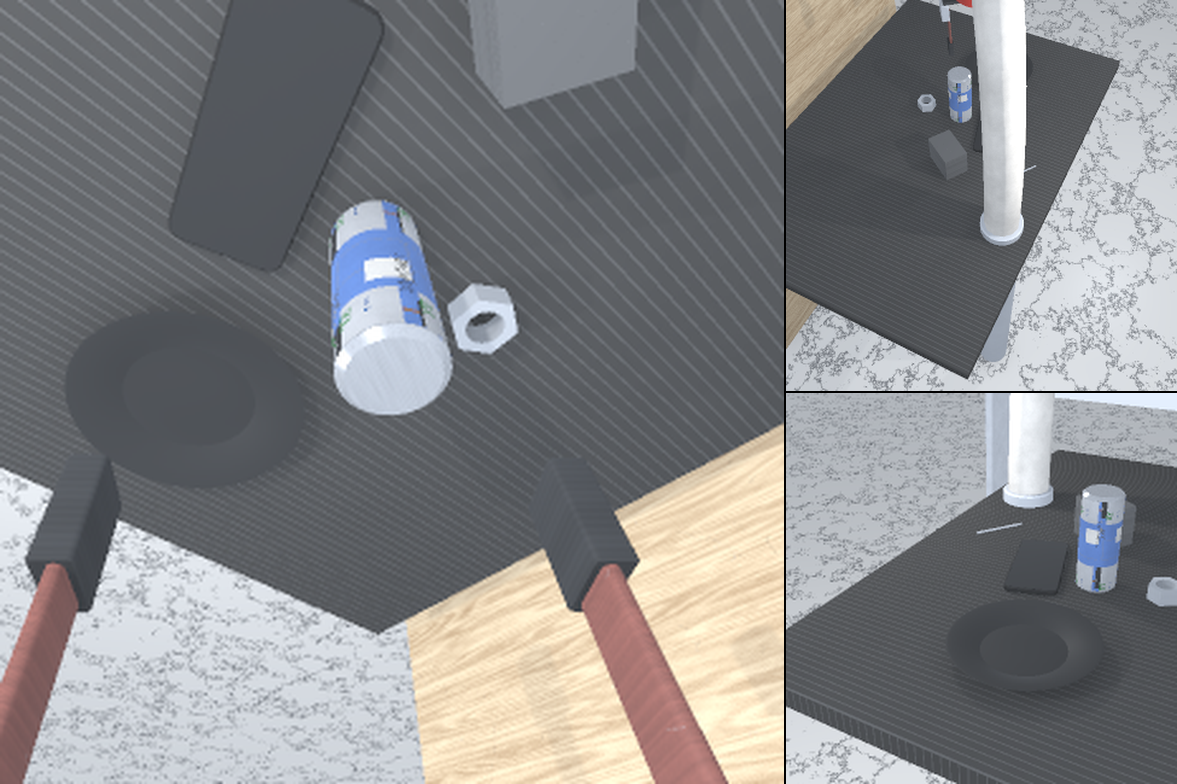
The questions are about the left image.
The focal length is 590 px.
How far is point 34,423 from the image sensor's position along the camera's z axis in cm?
43.7

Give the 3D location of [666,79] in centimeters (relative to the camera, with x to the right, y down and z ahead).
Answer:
(13.8, -16.0, 32.9)

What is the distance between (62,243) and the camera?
1.130 ft

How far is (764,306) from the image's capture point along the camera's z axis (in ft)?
1.422

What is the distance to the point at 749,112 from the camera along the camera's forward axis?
346 mm

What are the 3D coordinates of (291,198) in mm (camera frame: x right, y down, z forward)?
(-58, -111, 336)

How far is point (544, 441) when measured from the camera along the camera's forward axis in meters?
0.502

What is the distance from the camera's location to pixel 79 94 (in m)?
0.294

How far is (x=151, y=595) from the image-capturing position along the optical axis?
210.0 centimetres

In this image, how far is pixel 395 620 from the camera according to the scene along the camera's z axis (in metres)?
0.680

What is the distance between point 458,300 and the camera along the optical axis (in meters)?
0.398

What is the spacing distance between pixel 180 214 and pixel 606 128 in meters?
0.240

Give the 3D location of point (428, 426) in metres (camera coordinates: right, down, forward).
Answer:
(0.027, 0.028, 0.478)
